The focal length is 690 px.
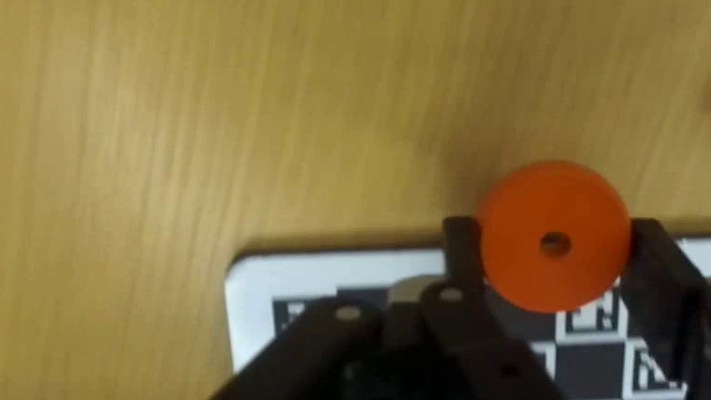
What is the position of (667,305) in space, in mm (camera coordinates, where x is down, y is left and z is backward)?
(21, -63, -134)

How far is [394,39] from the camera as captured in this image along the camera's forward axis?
0.551 ft

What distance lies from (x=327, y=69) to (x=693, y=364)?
105 millimetres

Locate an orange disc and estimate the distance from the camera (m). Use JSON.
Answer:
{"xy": [553, 202], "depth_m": 0.153}

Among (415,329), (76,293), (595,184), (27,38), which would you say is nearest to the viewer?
(415,329)

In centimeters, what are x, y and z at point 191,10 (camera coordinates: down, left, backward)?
(-4.5, 3.9, -16.8)

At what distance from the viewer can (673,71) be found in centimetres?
16.7

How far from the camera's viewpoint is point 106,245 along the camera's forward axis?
0.632 feet

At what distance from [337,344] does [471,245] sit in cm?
4.8

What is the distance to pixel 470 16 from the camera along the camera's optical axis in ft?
0.541

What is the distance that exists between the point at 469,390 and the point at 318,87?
10.0 cm

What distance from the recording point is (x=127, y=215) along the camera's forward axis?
189mm

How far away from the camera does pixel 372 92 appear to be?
0.173m

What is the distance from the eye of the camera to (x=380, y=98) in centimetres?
17.4

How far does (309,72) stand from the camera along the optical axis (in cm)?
17.2

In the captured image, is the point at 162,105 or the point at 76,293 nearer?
the point at 162,105

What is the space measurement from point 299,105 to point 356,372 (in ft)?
0.270

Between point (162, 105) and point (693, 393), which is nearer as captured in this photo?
point (693, 393)

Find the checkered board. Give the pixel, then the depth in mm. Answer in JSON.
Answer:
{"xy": [341, 266], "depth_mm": 186}
